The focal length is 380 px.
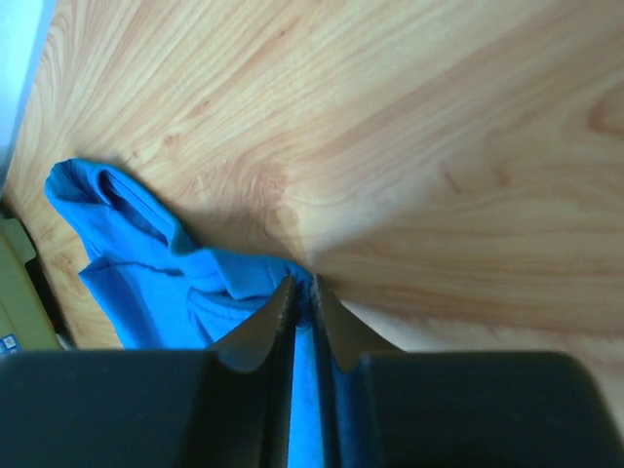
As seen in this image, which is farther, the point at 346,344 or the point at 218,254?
the point at 218,254

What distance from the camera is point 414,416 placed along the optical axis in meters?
0.030

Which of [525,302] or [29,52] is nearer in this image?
[525,302]

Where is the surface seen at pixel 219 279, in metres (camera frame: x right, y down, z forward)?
(-0.042, 0.023, 0.181)

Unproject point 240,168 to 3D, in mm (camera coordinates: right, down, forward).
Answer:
(-28, -26, 155)

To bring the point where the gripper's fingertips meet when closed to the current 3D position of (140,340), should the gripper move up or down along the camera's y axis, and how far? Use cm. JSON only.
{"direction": "down", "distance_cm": 5.9}

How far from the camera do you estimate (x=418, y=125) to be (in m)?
0.098

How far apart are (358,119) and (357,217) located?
1.24 inches

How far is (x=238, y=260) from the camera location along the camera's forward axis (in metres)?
0.169

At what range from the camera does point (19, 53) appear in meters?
0.284

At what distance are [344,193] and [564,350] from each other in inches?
2.91

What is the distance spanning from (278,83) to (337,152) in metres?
0.031

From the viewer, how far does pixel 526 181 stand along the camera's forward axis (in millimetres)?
86

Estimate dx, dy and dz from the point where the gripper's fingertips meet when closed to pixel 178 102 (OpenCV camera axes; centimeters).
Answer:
(-5.6, -7.8, 1.9)

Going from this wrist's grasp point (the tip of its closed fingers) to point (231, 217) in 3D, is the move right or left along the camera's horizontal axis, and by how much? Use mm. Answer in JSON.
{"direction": "left", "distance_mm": 34}

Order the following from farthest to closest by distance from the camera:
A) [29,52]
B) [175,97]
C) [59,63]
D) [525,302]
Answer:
[29,52] > [59,63] > [175,97] > [525,302]

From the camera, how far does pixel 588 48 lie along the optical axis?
0.231 feet

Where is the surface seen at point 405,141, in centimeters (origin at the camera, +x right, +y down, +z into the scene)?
(2.6, -2.5, 10.2)

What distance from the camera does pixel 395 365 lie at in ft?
0.109

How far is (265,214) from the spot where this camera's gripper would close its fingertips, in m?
0.033

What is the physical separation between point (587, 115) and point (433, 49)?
0.036m

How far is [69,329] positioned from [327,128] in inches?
27.67

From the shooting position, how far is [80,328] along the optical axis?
56.7 centimetres

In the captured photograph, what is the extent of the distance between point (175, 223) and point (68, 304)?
1.559ft

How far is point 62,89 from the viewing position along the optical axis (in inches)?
10.01

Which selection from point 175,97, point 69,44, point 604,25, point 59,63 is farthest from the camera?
point 59,63

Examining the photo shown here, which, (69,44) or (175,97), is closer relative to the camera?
(175,97)
